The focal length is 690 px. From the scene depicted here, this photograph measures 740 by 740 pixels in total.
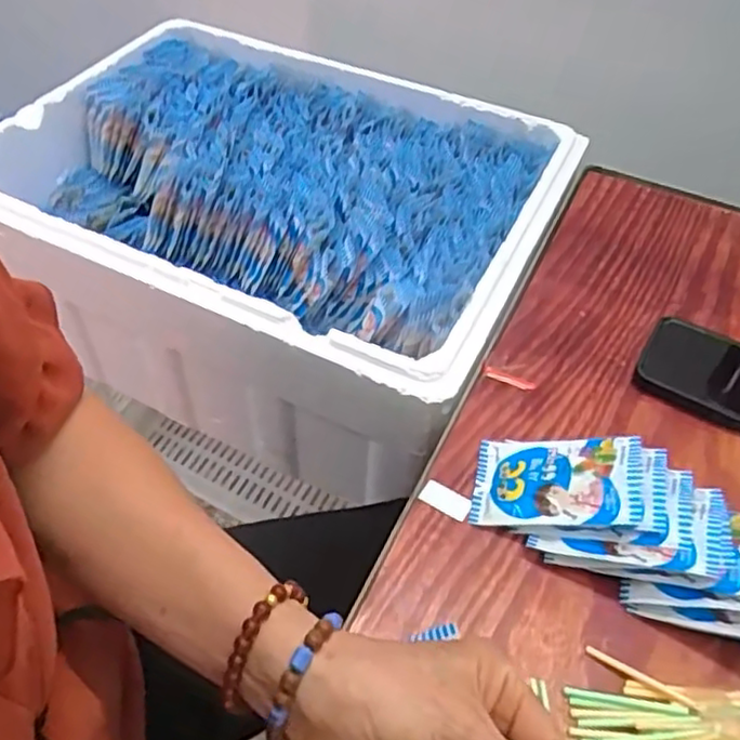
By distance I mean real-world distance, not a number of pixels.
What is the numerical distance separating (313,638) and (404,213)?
0.477 metres

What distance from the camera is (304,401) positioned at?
0.593 meters

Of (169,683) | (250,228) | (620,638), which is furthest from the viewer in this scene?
(250,228)

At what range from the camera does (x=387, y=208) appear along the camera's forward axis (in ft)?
2.254

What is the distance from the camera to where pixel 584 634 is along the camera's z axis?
414 mm

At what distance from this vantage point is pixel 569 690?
0.393 metres

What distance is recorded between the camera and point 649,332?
577 mm

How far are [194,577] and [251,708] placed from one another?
63 millimetres

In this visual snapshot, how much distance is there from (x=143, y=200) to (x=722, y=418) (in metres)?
0.643

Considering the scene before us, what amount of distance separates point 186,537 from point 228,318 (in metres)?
0.254

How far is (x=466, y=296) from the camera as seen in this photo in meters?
0.568

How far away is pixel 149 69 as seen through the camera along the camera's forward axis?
0.827 meters

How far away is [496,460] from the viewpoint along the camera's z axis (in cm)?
48.0

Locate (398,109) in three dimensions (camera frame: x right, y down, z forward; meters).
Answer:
(0.034, -0.308, 0.790)

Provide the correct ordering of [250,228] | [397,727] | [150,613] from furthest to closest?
[250,228]
[150,613]
[397,727]

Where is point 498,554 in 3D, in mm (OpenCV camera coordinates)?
(80, 114, 443)

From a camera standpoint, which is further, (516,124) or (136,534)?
(516,124)

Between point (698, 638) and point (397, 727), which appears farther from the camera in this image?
point (698, 638)

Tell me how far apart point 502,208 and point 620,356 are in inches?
7.95

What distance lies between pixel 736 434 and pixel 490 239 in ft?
0.853

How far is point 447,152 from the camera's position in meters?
0.756

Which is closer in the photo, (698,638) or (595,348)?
(698,638)

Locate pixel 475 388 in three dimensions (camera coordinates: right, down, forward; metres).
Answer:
(0.079, 0.013, 0.524)
